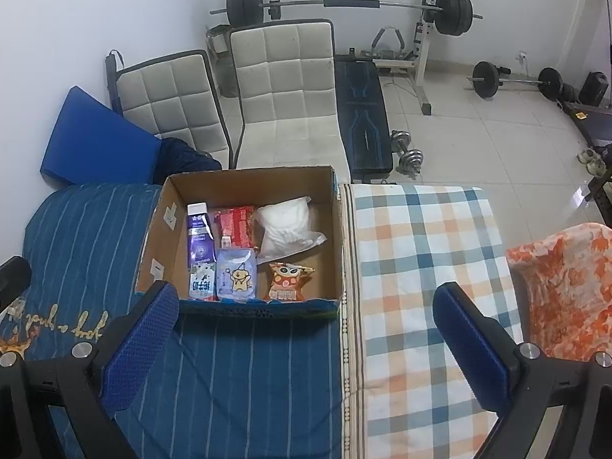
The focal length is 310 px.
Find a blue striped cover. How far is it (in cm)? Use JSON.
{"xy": [247, 381], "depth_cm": 44.6}
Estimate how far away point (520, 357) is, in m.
0.06
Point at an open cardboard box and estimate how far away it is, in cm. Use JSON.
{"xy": [156, 235], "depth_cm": 53.5}
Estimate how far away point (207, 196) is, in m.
0.64
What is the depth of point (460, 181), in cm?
160.5
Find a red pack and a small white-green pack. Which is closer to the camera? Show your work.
Red pack: pixel (234, 229), depth ≈ 60.5 cm
Small white-green pack: pixel (202, 283), depth ≈ 54.1 cm
Compare the depths: 54.1 < 60.5
Closer: small white-green pack
